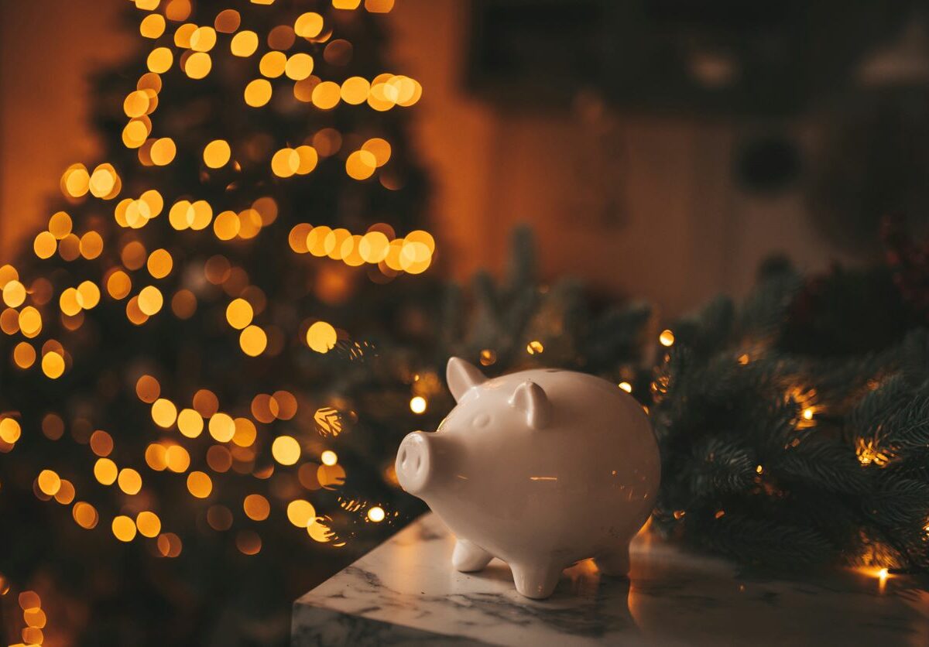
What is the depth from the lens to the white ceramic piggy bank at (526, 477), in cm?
54.0
